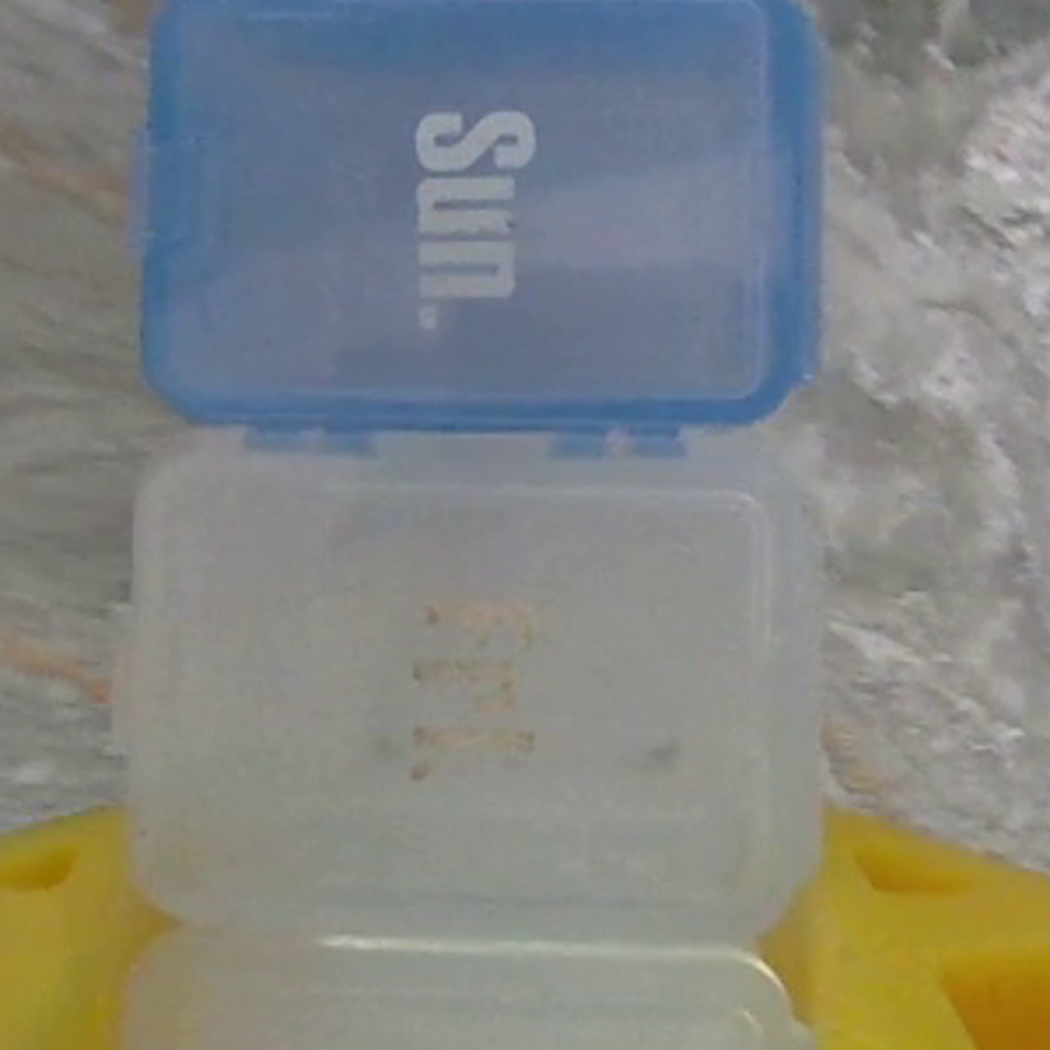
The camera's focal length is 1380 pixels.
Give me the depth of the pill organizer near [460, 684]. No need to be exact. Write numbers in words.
Seventy-six millimetres.
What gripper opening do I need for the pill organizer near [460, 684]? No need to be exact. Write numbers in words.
Twenty-seven millimetres.
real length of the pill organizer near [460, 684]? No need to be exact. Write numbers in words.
Thirty-nine millimetres.
